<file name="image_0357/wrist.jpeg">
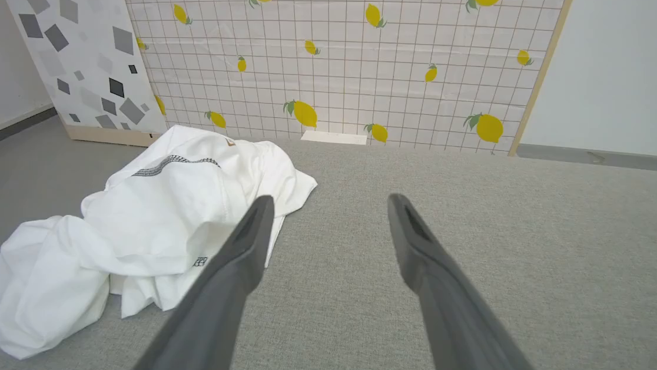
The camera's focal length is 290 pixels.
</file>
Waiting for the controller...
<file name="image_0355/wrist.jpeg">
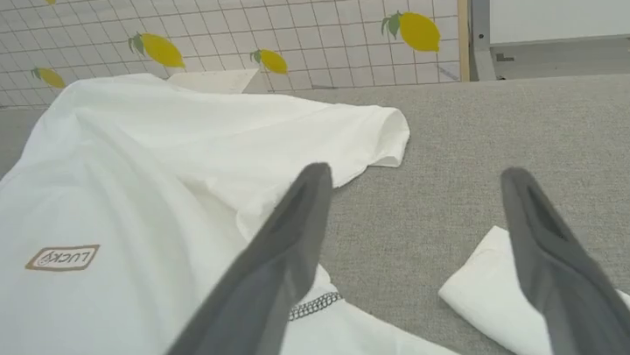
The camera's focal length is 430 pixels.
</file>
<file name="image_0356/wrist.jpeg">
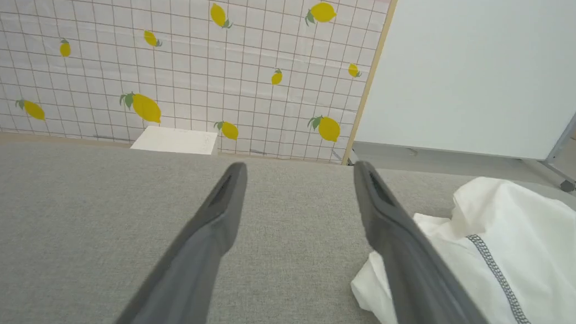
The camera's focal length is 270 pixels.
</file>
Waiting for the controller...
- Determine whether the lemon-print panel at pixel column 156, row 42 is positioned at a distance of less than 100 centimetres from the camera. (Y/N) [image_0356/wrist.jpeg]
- Y
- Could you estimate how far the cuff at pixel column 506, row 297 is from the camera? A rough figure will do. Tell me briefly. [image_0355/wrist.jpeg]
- Estimated at 21 centimetres.
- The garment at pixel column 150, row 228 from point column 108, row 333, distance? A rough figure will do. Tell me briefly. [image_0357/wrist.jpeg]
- I get 9 centimetres.
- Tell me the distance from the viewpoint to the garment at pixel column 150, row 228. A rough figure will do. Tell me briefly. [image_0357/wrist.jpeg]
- Approximately 23 centimetres.
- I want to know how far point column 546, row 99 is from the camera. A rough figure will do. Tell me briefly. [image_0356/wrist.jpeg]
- 118 centimetres, roughly.
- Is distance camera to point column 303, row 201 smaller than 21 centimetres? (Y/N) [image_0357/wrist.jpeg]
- N
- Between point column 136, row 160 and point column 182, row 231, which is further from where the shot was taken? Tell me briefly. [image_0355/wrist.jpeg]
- It would be point column 136, row 160.
